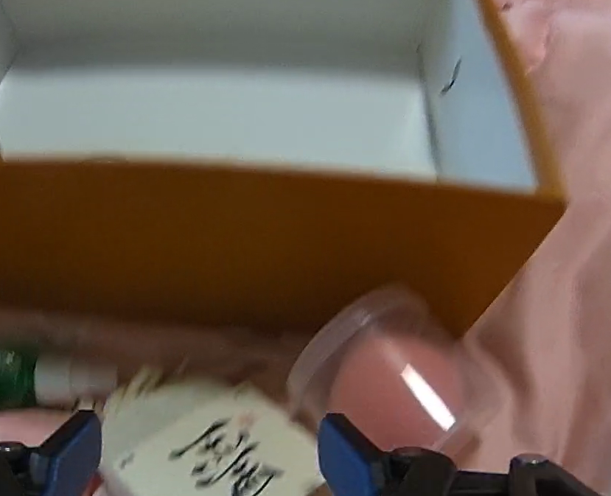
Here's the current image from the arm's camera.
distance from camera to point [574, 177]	25 cm
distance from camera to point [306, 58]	36 cm
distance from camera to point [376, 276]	21 cm
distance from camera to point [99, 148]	31 cm
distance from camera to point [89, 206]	18 cm
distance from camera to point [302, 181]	16 cm
